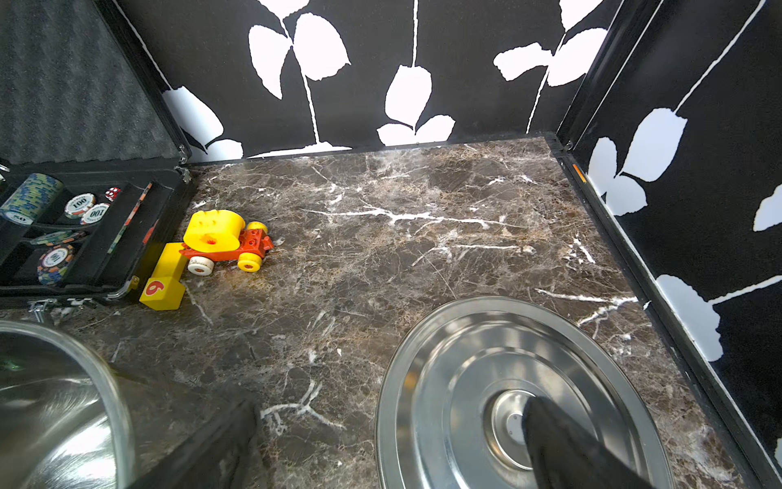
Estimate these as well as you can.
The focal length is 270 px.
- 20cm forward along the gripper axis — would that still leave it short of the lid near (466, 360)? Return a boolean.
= False
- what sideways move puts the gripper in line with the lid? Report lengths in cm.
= 8.2 to the right
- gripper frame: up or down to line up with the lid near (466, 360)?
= down
